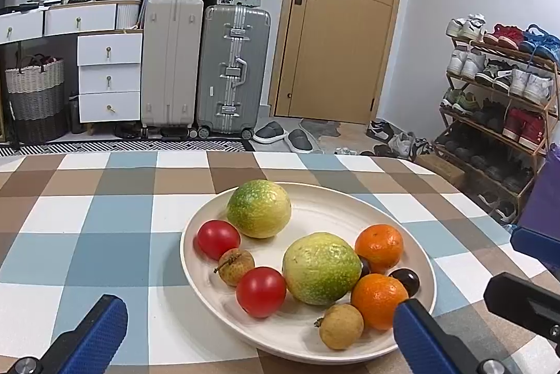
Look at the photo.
1. If the small brown fruit at pixel (x=235, y=263) slides right in the image, does the sideways gap between it and the tan round fruit at pixel (x=341, y=326) get smaller?
yes
2. If the camera photo were rotated 180 degrees, which side of the small brown fruit at pixel (x=235, y=263) would the tan round fruit at pixel (x=341, y=326) appear on: left or right?
left
